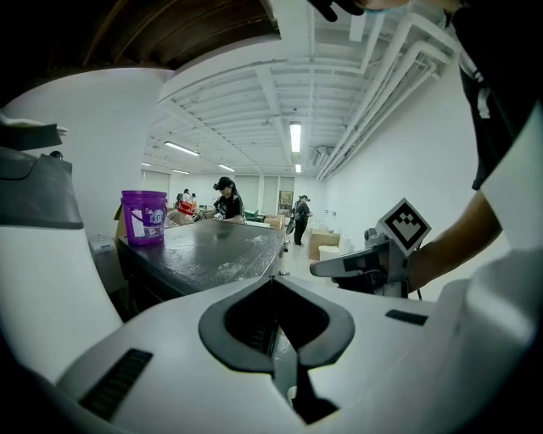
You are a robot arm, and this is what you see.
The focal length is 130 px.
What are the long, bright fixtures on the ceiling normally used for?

Lighting the room

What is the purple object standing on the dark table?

It is a purple bucket.

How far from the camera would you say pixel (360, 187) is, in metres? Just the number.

2.26

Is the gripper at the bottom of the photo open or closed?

The gripper's state is difficult to confirm, but its dark jaws appear to have a gap between them.

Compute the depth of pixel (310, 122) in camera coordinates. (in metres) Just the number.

2.14

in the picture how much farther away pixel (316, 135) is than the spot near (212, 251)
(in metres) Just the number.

2.22

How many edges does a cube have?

Twelve edges

